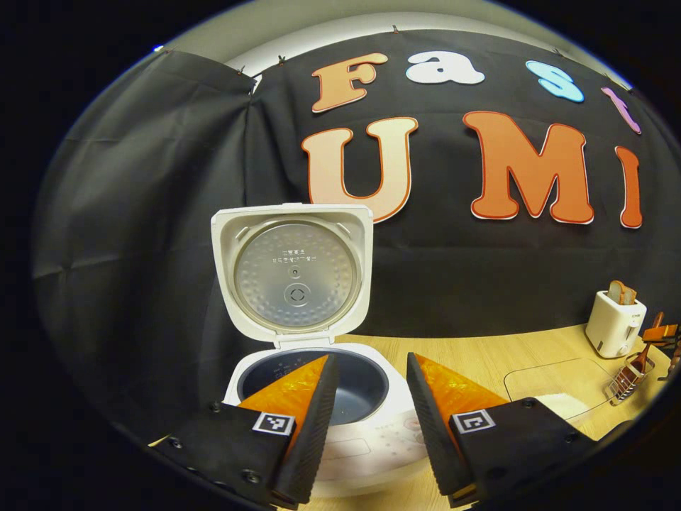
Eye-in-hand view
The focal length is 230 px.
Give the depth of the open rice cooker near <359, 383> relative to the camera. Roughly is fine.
It's about 0.32 m away.
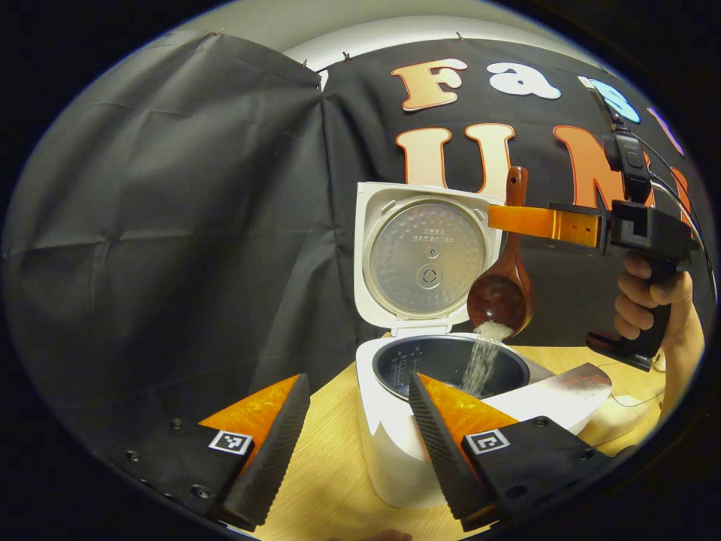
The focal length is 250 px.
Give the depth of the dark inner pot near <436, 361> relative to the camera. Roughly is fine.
It's about 0.36 m away.
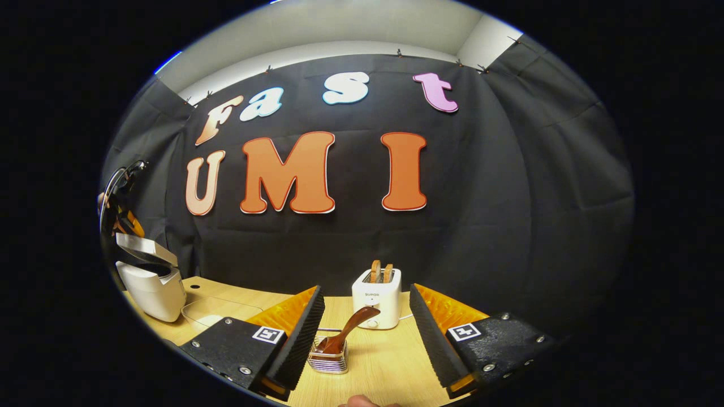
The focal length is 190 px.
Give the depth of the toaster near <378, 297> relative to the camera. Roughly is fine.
It's about 0.40 m away.
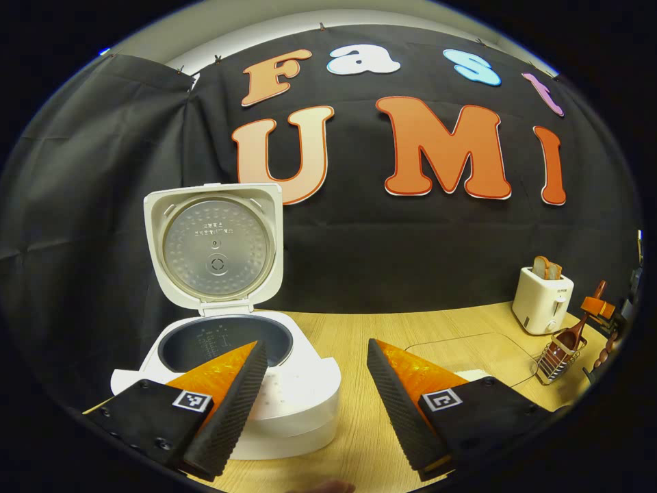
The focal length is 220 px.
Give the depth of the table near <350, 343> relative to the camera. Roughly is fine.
It's about 0.51 m away.
